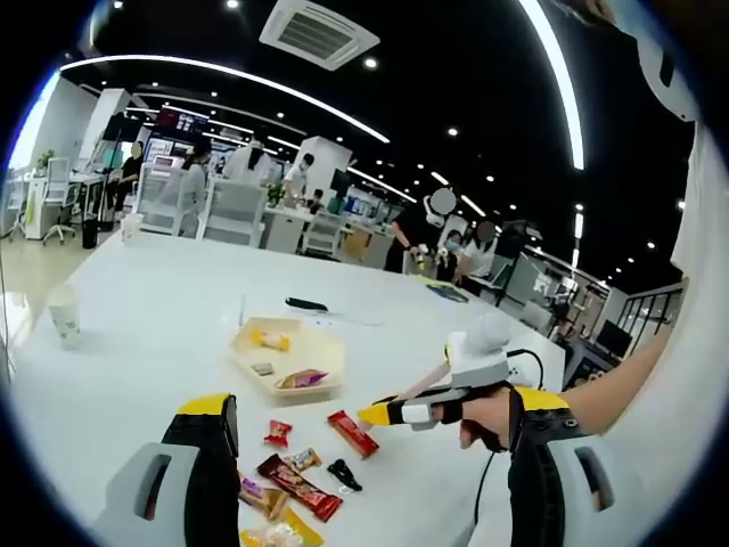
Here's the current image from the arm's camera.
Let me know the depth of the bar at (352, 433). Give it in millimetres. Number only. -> 287
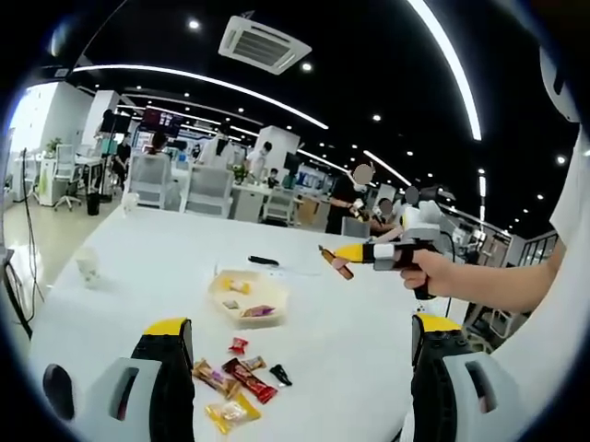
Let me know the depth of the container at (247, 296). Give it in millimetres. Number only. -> 482
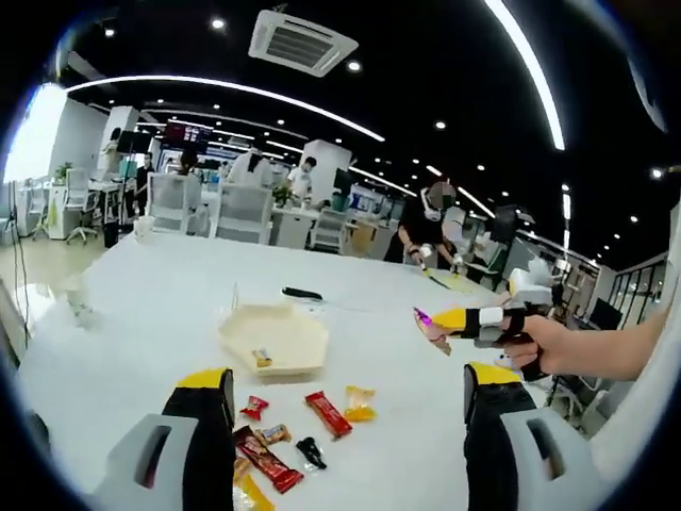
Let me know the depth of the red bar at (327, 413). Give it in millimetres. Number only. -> 269
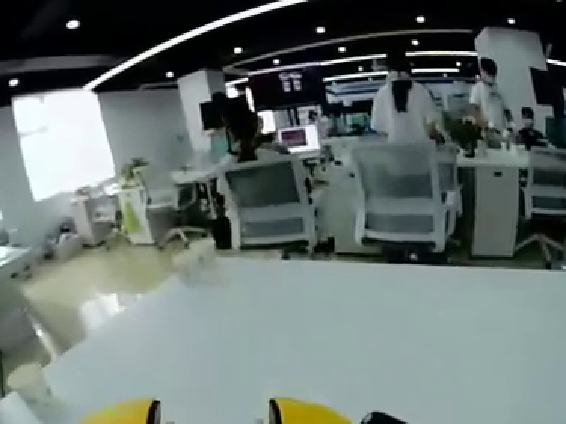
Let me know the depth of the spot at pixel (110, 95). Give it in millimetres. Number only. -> 4756
